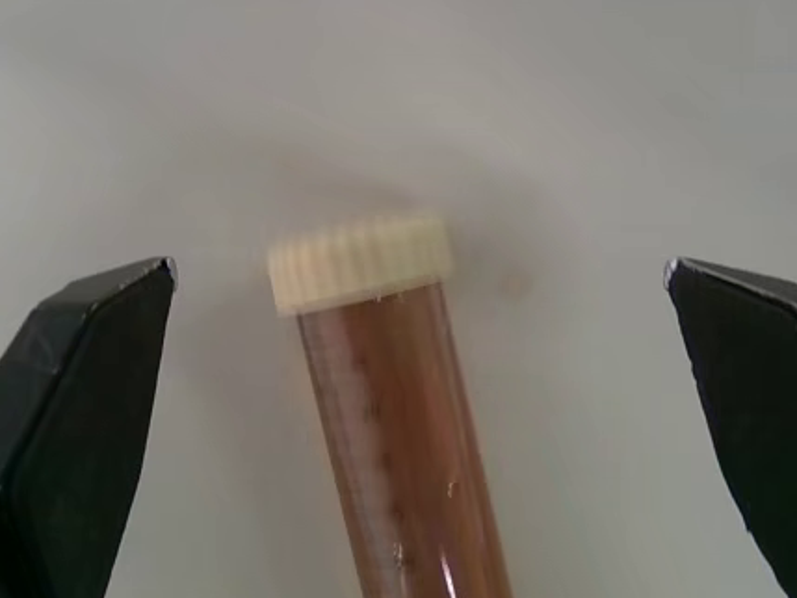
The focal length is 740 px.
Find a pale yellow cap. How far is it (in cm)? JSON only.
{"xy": [383, 255], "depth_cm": 12.2}
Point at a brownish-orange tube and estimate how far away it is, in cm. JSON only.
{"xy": [361, 290], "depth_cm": 12.2}
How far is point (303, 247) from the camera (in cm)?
12.6
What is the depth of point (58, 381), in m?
0.067
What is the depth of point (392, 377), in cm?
12.3
